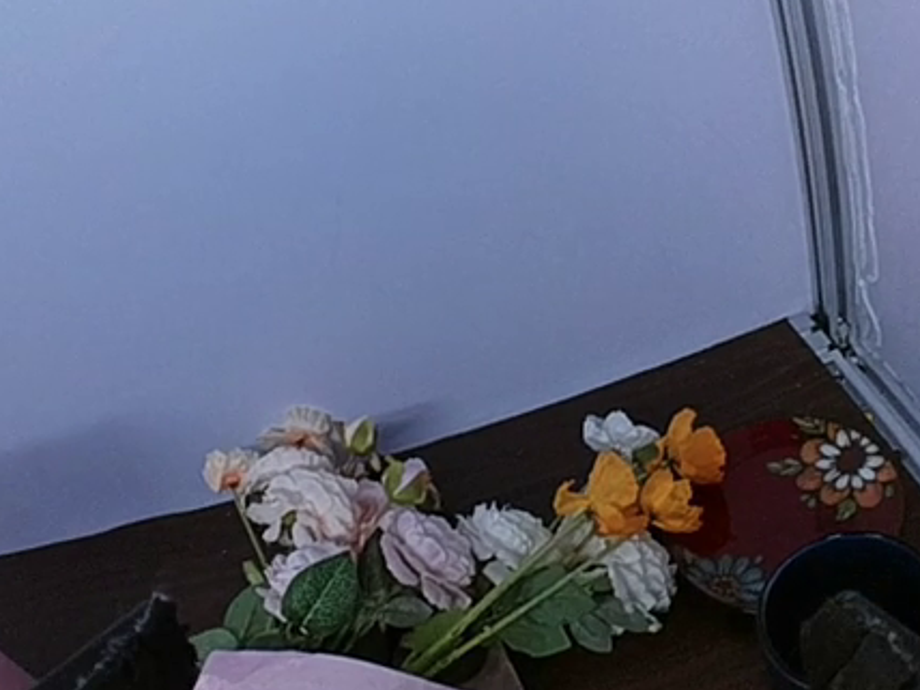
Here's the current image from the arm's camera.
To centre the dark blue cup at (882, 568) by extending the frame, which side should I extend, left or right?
Right

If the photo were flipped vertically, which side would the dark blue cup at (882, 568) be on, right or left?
Right

